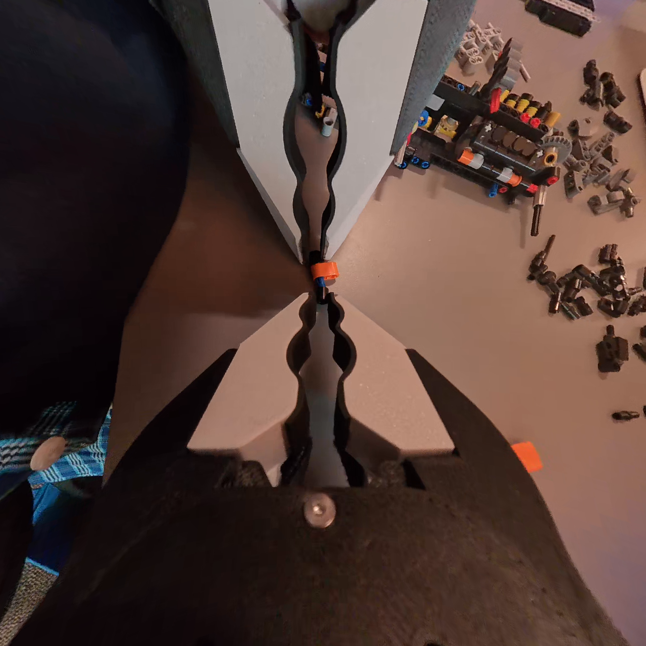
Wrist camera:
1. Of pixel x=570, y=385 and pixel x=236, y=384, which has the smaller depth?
pixel x=236, y=384
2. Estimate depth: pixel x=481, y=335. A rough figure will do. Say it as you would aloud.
seventeen centimetres
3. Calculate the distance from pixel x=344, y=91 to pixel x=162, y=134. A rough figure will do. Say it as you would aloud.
nine centimetres
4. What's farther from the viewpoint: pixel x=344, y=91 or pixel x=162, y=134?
pixel x=162, y=134
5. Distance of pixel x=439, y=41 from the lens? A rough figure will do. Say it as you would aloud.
eight centimetres
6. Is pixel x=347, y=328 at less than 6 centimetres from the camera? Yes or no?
no
